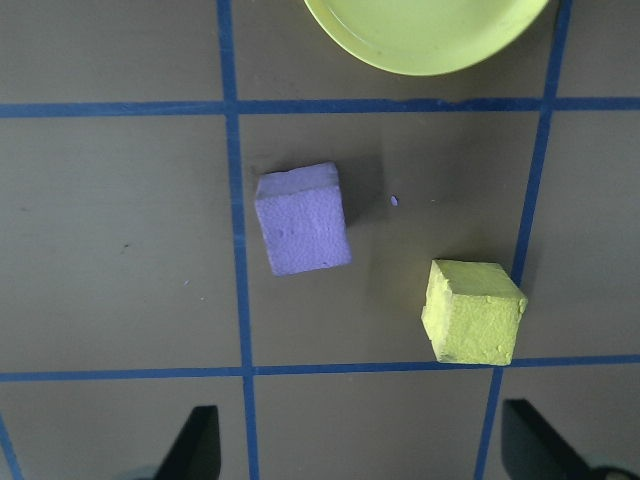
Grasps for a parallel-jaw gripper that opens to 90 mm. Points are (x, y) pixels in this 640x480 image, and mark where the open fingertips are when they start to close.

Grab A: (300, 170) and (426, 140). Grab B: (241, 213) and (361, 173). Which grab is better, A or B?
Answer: B

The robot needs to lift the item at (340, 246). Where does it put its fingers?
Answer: [[252, 225], [357, 207]]

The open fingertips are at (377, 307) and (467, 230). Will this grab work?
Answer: No

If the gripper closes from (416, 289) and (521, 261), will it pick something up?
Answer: Yes

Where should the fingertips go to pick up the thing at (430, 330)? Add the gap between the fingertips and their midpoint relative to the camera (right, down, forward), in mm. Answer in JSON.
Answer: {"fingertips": [[415, 330], [521, 280]], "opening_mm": 89, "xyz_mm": [111, 51, 357]}

